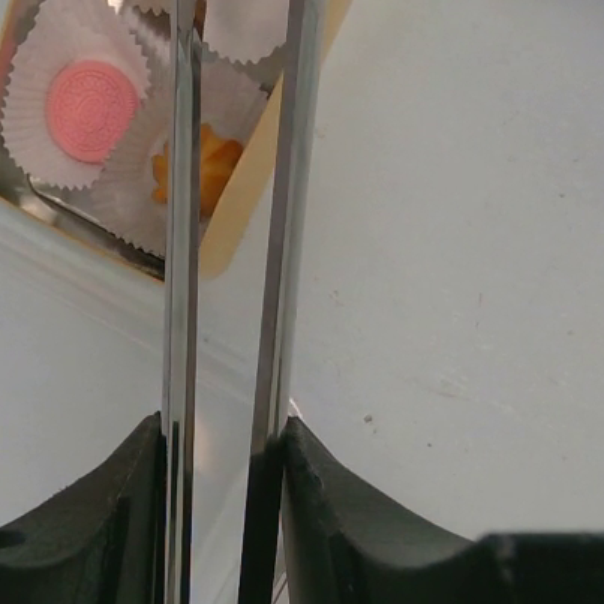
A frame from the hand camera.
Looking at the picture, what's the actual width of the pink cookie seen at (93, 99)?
I'd say 40 millimetres.
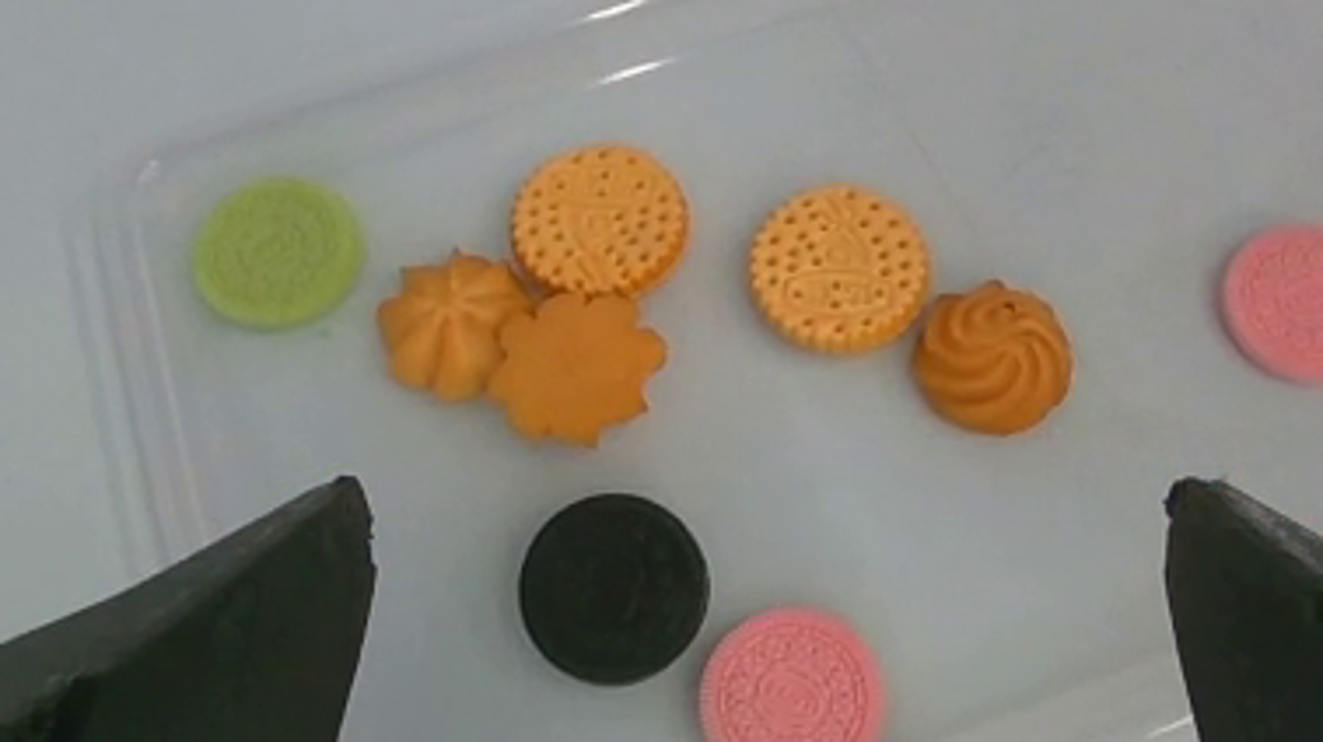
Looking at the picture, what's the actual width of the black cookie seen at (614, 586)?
I'd say 46 millimetres.
